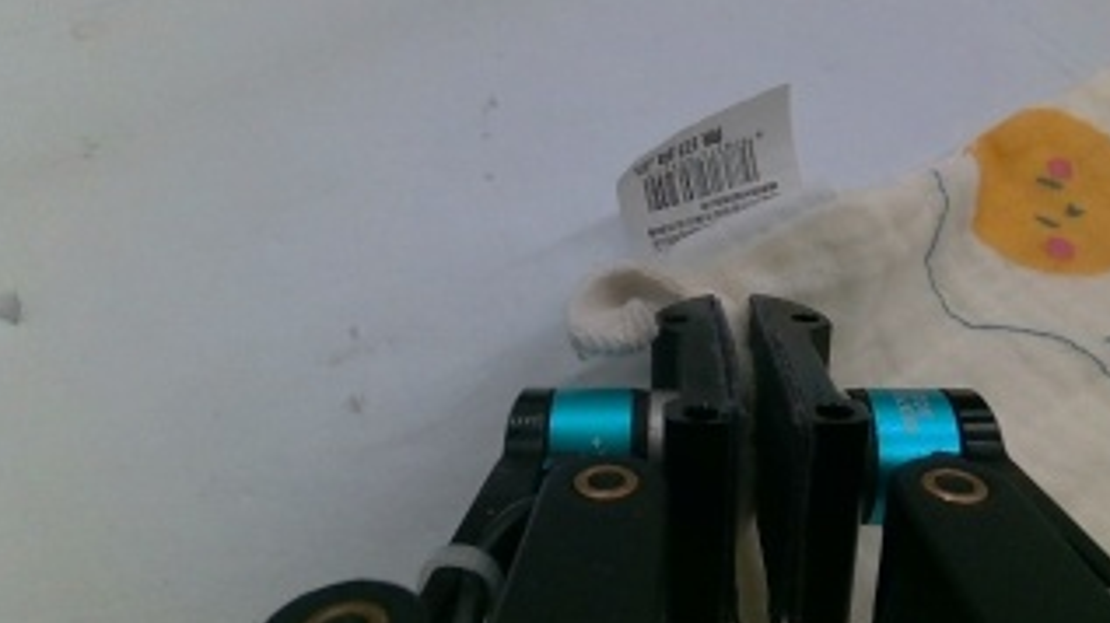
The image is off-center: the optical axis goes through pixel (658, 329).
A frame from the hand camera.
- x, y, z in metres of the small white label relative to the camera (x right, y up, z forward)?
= 0.009, 0.024, 0.112
